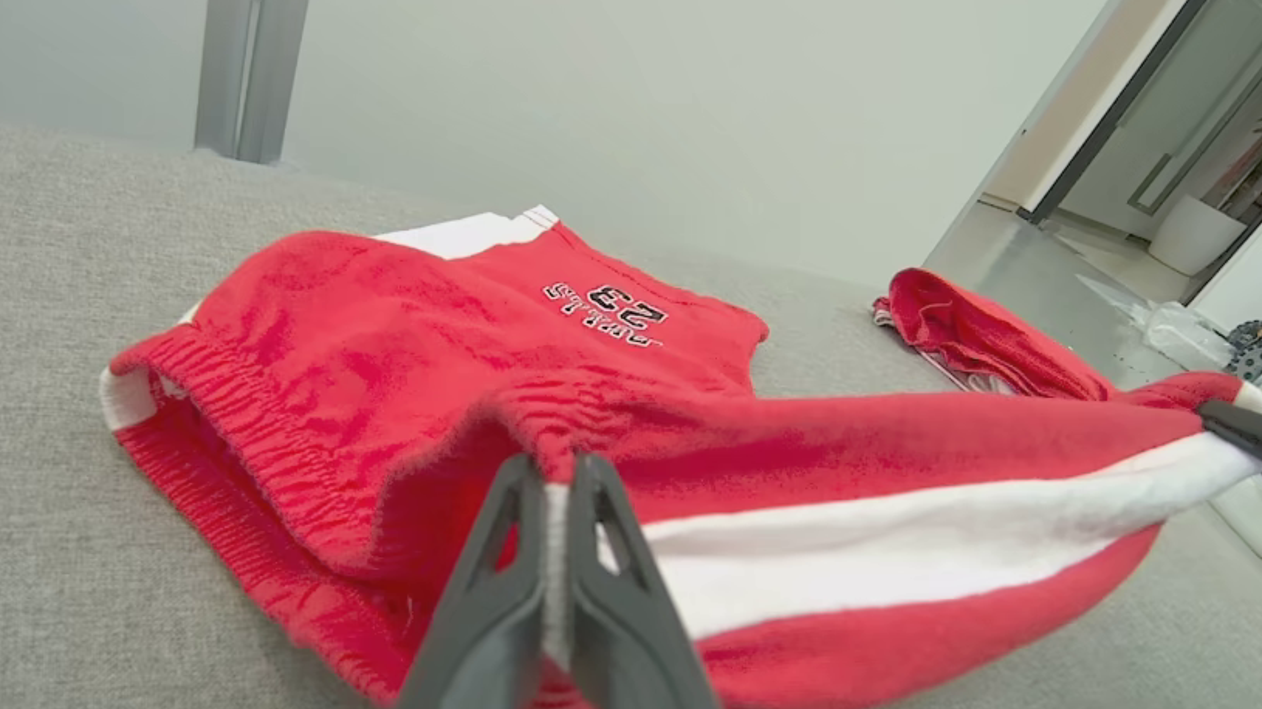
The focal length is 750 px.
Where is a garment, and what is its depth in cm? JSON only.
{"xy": [411, 369], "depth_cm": 24.2}
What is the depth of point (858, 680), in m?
0.140
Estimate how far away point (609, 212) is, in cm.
85.6
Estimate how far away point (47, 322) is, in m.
0.227
